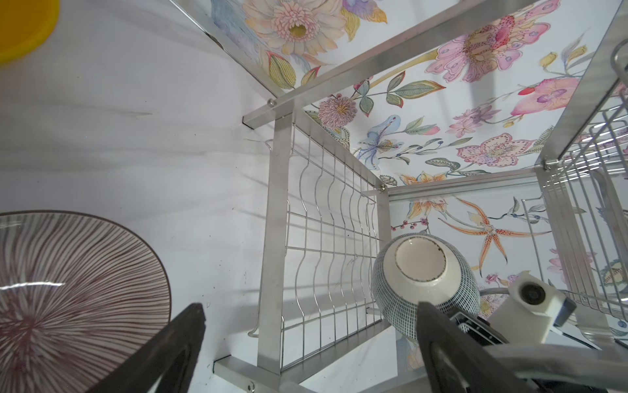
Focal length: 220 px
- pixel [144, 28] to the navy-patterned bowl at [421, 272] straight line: 34 cm.
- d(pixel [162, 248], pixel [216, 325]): 9 cm.
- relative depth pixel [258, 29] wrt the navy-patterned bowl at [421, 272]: 10 cm.
